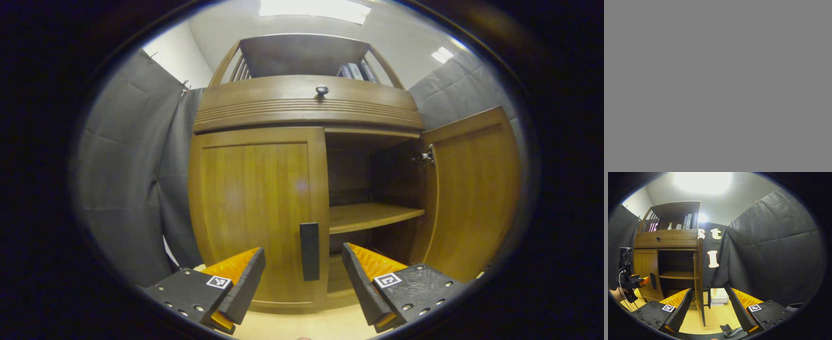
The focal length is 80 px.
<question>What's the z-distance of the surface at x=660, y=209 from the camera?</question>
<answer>470 millimeters.</answer>
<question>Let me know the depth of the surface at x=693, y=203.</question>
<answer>545 millimeters.</answer>
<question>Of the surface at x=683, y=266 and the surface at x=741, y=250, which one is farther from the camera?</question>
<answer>The surface at x=741, y=250.</answer>
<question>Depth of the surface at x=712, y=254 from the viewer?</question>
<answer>1192 millimeters.</answer>
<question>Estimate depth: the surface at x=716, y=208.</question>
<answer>1417 millimeters.</answer>
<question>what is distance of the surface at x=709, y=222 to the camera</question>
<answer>1421 millimeters.</answer>
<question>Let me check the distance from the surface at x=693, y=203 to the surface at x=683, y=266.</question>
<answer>772 millimeters.</answer>
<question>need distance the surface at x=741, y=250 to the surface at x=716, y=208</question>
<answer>1320 millimeters.</answer>
